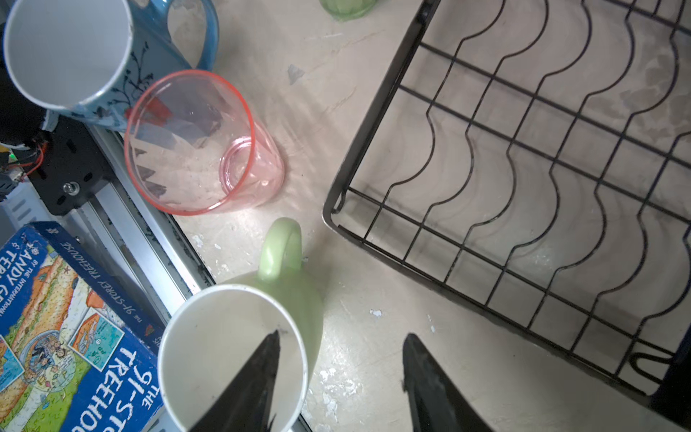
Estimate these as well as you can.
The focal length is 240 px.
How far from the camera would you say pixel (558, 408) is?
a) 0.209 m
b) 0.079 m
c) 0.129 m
a

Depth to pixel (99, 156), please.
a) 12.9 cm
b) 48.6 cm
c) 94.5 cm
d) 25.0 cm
d

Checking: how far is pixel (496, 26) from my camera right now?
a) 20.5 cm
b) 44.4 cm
a

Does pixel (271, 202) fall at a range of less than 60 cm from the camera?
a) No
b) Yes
b

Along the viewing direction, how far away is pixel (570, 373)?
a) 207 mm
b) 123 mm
a

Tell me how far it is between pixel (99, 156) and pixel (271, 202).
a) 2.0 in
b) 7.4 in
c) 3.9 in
b

